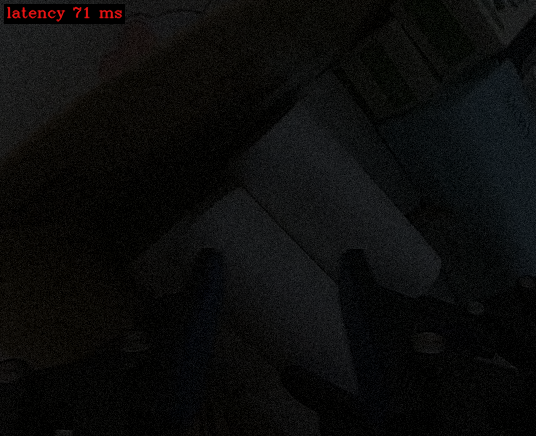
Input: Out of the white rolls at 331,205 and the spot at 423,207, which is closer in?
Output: white rolls at 331,205
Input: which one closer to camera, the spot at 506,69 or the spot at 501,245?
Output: spot at 506,69
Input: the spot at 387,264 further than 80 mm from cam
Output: yep
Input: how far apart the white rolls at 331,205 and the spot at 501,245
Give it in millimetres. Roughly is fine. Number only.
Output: 95
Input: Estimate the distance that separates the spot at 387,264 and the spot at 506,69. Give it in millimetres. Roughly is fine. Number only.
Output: 102
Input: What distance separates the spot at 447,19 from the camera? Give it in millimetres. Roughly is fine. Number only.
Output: 152
